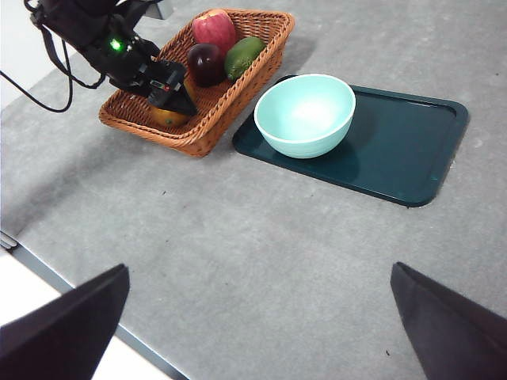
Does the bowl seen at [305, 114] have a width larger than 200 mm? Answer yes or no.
No
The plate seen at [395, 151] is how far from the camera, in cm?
41.9 cm
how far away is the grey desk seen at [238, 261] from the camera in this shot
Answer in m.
0.385 m
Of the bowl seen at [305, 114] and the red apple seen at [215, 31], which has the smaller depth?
The bowl
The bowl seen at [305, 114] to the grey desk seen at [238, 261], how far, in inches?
8.4 in
